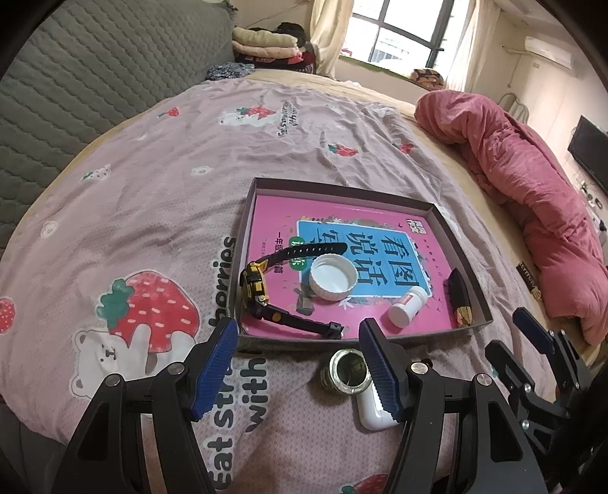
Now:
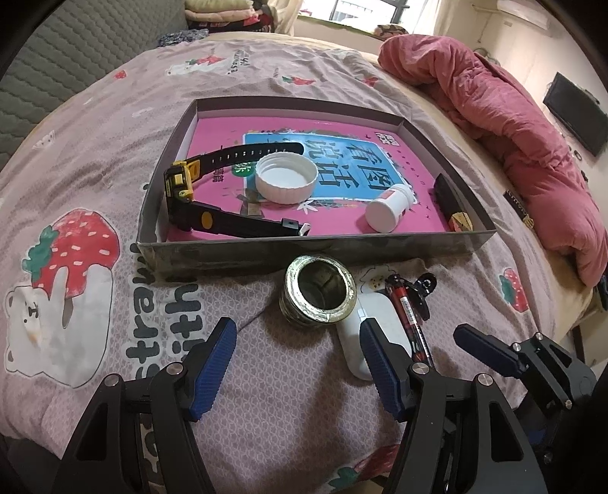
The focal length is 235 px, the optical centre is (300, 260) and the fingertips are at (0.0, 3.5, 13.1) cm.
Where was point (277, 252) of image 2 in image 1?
[325, 346]
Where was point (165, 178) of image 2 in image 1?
[243, 279]
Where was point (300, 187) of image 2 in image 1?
[343, 292]
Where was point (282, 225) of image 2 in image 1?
[329, 327]
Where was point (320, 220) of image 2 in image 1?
[355, 316]
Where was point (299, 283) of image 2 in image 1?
[337, 368]
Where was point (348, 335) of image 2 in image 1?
[363, 401]
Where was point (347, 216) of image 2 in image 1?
[375, 312]
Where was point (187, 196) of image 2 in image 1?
[264, 301]
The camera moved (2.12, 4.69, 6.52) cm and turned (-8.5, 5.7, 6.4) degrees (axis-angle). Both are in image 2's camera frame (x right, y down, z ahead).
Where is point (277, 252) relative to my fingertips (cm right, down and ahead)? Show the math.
In image 1: (325, 346)
Lens distortion: too large to triangulate
Estimated depth ≈ 13.3 cm
Right of the camera = (x - centre x) * depth / focal length = (277 - 300) * 13.3 / 235 = -1.3 cm
Down from the camera = (y - centre y) * depth / focal length = (252 - 260) * 13.3 / 235 = -0.5 cm
Offset = (right, down, depth) - fingertips = (-1.3, -0.5, 13.3) - (0.0, 3.5, 13.1) = (-1.3, -4.0, 0.2) cm
Between the fingers? no
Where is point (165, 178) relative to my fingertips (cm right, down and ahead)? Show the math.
In image 1: (243, 279)
Lens distortion: too large to triangulate
Estimated depth ≈ 12.5 cm
Right of the camera ≈ -8.6 cm
Down from the camera ≈ -5.2 cm
Offset = (right, down, depth) - fingertips = (-8.6, -5.2, 12.5) - (0.0, 3.5, 13.1) = (-8.6, -8.7, -0.6) cm
Between the fingers? no
